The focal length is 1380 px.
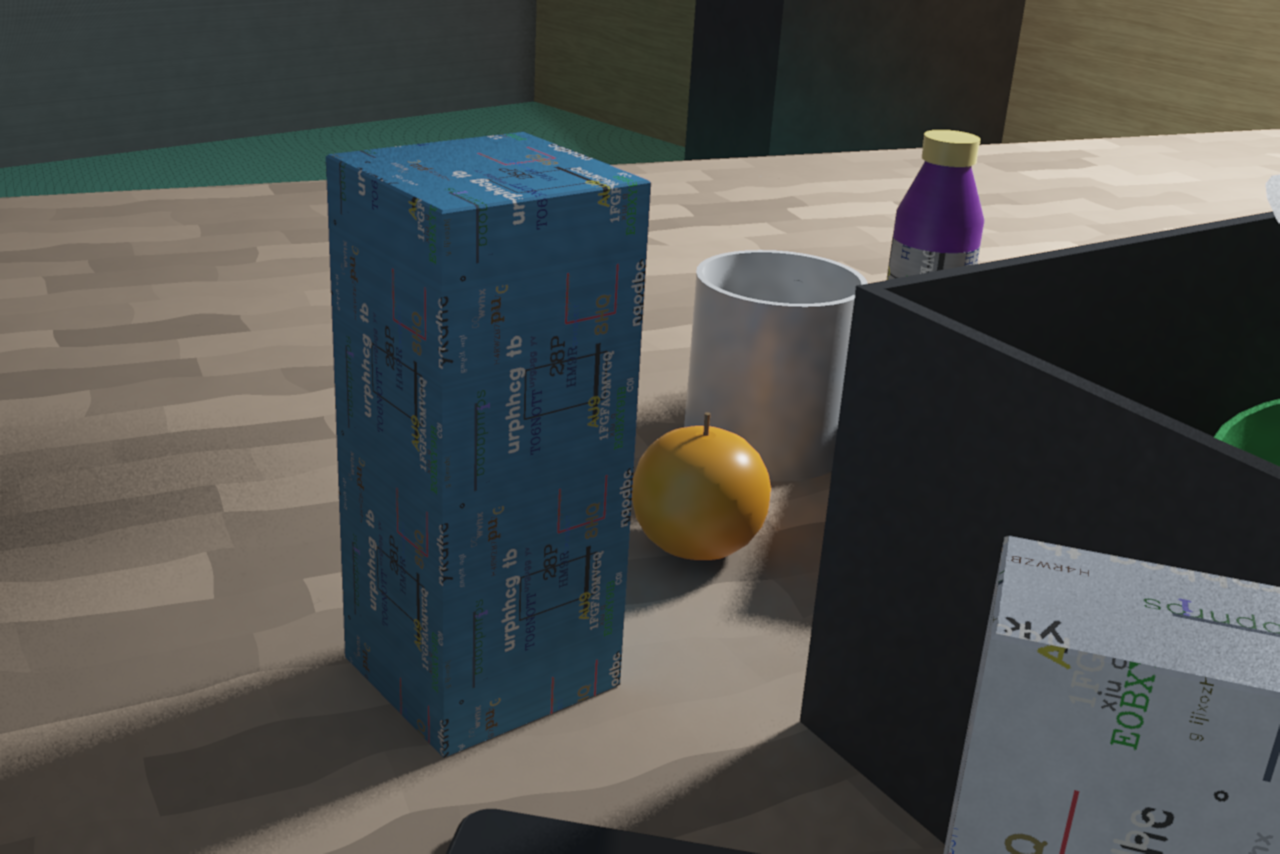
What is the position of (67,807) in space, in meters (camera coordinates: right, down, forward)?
(-0.185, 0.123, 0.447)

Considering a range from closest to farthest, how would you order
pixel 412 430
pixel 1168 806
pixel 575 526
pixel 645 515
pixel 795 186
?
pixel 1168 806
pixel 412 430
pixel 575 526
pixel 645 515
pixel 795 186

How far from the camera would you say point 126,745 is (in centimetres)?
47.6

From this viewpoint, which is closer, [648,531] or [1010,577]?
[1010,577]

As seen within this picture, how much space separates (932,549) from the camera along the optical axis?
0.433 meters

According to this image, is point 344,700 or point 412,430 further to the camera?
point 344,700

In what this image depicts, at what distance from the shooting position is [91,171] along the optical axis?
360.8 cm

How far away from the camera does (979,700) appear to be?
23.9 cm

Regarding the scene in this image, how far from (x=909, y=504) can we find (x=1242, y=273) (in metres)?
0.208

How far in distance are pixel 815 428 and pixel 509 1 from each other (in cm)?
409.2

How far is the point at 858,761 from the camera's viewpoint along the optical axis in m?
0.485

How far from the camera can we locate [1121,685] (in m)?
0.230

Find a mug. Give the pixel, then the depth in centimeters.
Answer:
(772, 354), 66.0 centimeters

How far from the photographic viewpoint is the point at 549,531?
18.53 inches

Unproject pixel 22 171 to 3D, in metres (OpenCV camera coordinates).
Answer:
(-1.597, -0.661, 3.571)

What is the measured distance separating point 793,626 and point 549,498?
5.97 inches

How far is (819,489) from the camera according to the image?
2.241 ft
